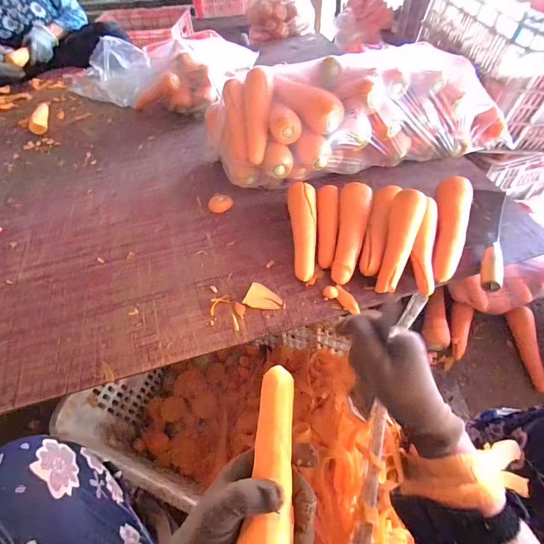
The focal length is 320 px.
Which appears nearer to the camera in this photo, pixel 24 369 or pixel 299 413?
pixel 24 369

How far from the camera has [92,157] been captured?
0.83m

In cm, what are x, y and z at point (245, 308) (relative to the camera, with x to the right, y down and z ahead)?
(-4.5, 6.1, 54.5)

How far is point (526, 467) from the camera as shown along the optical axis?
35.3cm

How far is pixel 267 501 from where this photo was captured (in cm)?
27.0

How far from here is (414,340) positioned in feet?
1.03

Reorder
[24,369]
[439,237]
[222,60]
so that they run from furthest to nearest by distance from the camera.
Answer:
1. [222,60]
2. [439,237]
3. [24,369]

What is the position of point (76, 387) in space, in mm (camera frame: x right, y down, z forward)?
(-287, 170, 477)

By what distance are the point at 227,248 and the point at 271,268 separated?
99mm

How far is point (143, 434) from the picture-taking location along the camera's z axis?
0.73 meters

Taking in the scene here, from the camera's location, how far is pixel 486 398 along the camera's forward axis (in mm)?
752

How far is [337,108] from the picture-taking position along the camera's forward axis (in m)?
0.57

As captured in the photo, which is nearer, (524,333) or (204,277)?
(204,277)

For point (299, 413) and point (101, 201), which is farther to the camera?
point (101, 201)

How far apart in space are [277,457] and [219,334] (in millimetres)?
249

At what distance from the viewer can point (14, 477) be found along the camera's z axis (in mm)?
323

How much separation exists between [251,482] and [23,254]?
63.4 cm

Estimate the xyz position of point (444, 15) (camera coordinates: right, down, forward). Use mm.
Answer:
(470, -698, 883)

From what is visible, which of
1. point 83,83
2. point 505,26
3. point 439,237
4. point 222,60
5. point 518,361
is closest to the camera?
point 439,237

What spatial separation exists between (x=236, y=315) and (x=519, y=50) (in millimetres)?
752

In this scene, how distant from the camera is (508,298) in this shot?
79.3 cm

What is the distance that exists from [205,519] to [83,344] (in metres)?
0.36

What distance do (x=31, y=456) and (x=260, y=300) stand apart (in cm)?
34.3
